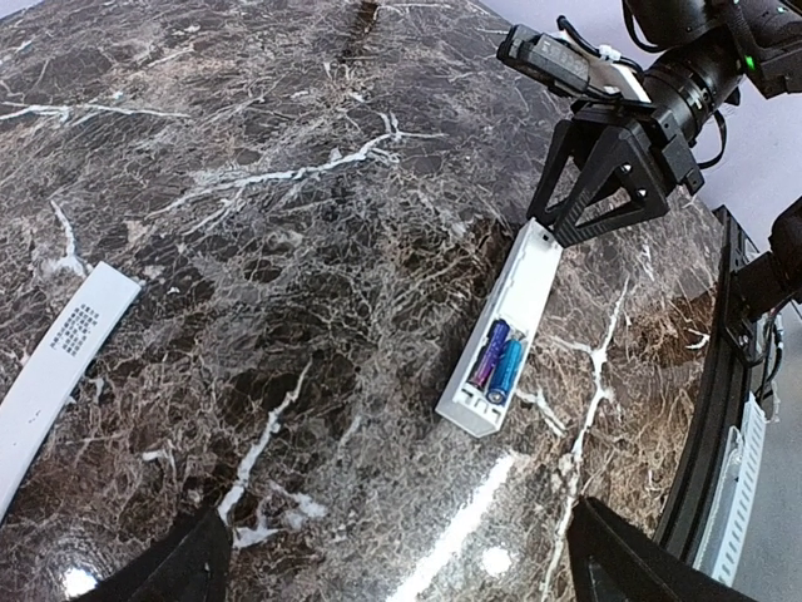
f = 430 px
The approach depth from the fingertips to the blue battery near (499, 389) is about 110 millimeters.
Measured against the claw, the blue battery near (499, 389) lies right.
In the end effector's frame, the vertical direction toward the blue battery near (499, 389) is down.
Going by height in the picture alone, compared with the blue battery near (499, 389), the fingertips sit lower.
